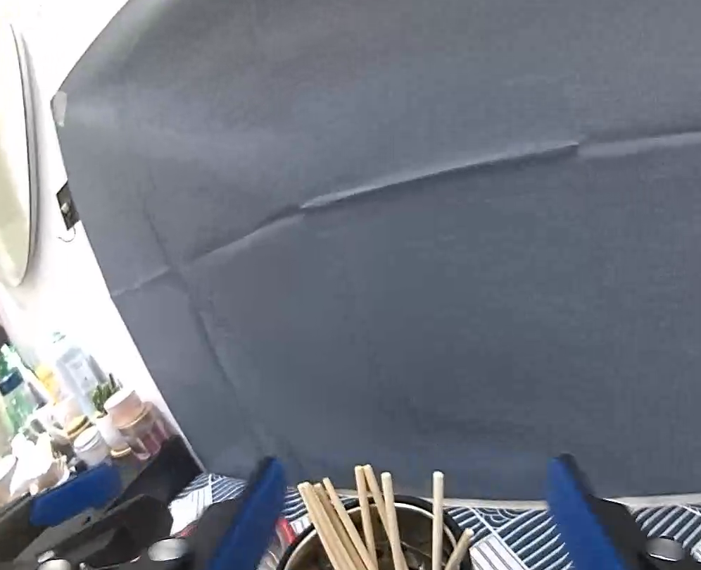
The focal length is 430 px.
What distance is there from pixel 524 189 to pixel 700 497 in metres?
0.320

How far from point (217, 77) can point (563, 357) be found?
36.6cm

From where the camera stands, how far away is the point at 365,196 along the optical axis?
31.5 cm

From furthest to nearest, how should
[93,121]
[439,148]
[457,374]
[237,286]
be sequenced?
[93,121]
[237,286]
[457,374]
[439,148]

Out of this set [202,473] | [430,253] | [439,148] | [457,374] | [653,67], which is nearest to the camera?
[653,67]

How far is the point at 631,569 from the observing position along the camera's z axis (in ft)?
0.184

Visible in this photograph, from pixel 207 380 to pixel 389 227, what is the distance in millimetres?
323

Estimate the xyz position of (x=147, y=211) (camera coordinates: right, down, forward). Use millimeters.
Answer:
(-228, -88, 445)

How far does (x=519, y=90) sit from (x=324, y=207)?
0.167 metres

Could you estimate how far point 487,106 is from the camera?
0.824 ft

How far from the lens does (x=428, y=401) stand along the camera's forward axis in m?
0.361

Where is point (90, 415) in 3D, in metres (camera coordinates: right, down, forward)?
(-0.475, 0.209, 0.653)

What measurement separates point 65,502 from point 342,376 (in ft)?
0.881

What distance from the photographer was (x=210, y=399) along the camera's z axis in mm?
527

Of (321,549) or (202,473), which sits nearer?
(321,549)

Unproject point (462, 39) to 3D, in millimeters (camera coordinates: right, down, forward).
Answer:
(65, -162, 243)

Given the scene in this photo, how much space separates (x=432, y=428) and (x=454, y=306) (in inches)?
4.96

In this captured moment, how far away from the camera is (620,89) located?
206mm

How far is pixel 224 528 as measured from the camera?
3.32 inches

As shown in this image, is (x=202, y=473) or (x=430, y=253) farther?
(x=202, y=473)

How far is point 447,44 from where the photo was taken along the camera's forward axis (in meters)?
0.248

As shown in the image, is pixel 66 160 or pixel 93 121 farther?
pixel 66 160

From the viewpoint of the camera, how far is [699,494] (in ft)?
0.859
